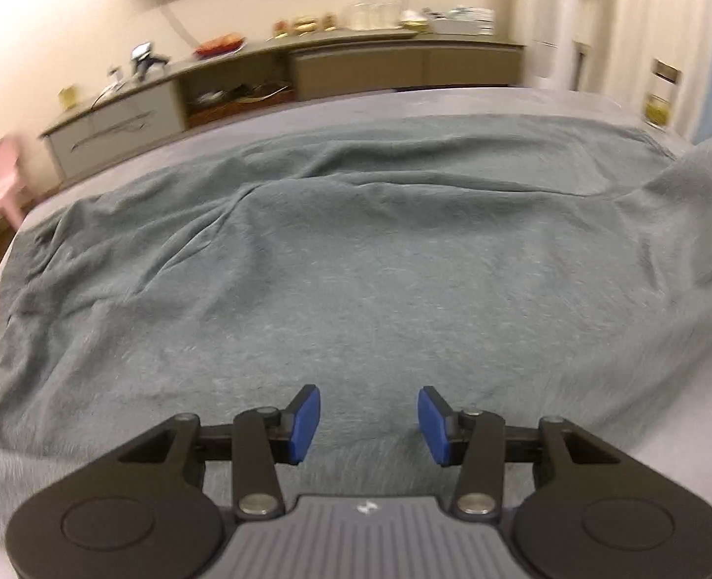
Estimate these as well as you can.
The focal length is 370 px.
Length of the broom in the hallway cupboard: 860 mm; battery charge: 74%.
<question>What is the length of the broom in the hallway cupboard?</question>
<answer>860 mm</answer>
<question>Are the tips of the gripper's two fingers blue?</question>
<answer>Yes, both are blue.</answer>
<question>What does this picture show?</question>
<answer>A black gripper with blue fingertips faces a rumpled grey cloth spread over a pale surface, with a low cabinet holding assorted items in the background.</answer>
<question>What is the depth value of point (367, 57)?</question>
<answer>4.3 feet</answer>
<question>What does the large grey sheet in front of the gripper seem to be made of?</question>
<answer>It seems to be made of soft woven or knitted fabric.</answer>
